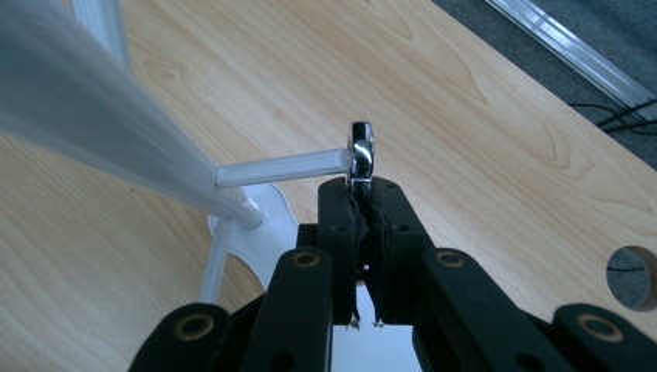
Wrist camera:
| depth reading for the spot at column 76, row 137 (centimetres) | 6 |
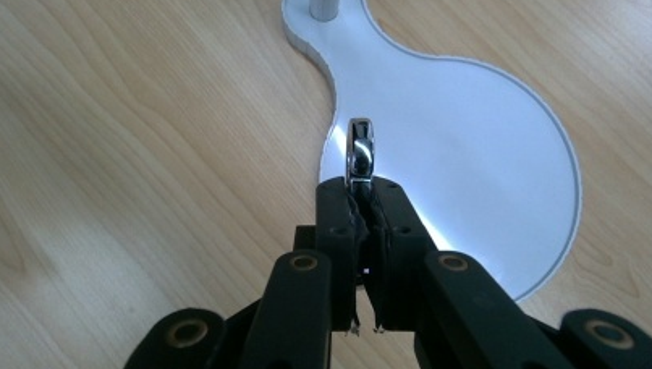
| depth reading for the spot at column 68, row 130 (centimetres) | 24 |
